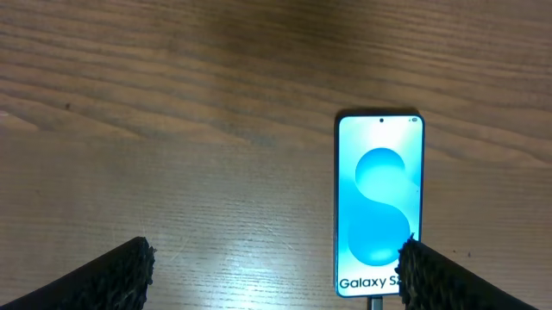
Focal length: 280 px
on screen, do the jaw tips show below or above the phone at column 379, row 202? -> In the picture, the jaw tips are below the phone at column 379, row 202.
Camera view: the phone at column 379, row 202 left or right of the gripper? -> The phone at column 379, row 202? right.
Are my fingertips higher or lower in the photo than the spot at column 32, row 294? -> In the photo, the fingertips appear higher than the spot at column 32, row 294.
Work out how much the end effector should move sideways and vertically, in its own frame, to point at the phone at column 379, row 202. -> Shift 8.5 cm to the right and 6.6 cm down.
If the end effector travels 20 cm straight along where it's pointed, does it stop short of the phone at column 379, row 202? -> No
